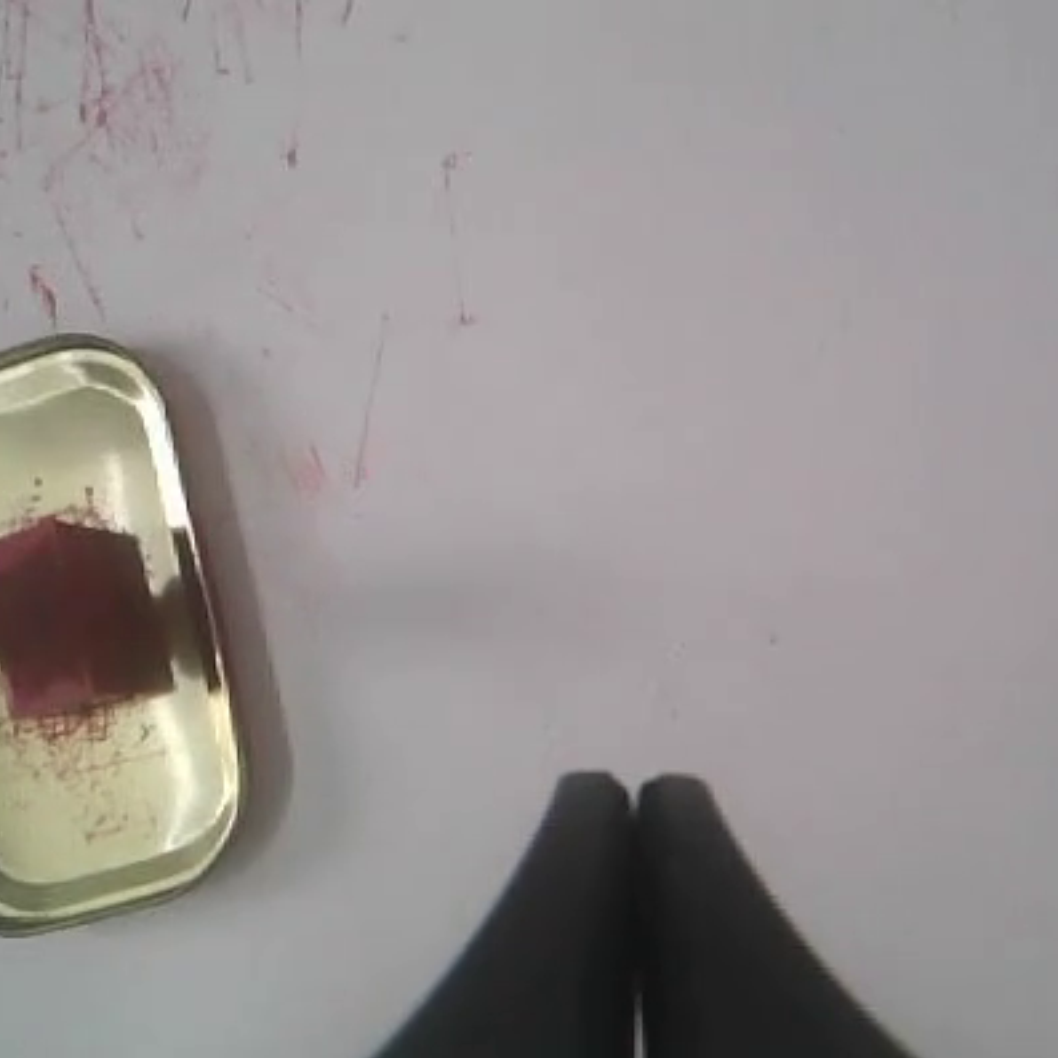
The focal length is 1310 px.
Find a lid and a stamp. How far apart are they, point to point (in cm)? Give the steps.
Lid: pixel (59, 838), depth: about 30.6 cm
Stamp: pixel (33, 608), depth: about 28.7 cm
Offset in the image plane: about 5.3 cm
Depth offset = 30.6 - 28.7 = 1.9 cm
Distance = sqrt(offset in the image plane^2 + depth offset^2) = sqrt(5.3^2 + 1.9^2) = 5.6 cm
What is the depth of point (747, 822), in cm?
27.6
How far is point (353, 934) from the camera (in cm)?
29.1
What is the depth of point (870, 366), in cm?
28.1
